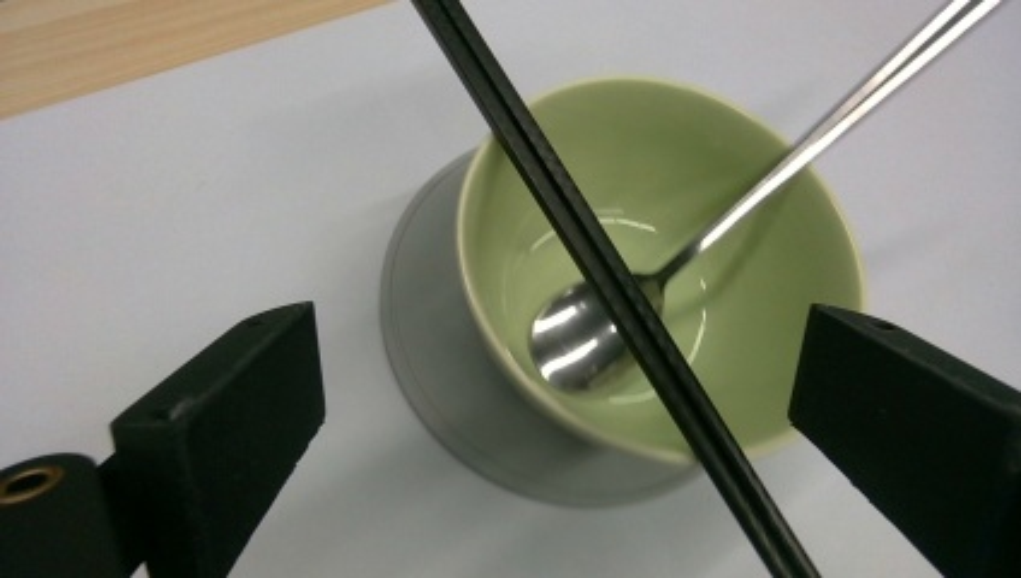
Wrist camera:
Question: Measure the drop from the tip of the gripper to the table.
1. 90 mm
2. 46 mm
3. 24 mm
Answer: 1. 90 mm

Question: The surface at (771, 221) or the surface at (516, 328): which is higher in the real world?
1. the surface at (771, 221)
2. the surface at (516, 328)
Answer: 1. the surface at (771, 221)

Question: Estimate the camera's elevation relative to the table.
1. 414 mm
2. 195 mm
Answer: 2. 195 mm

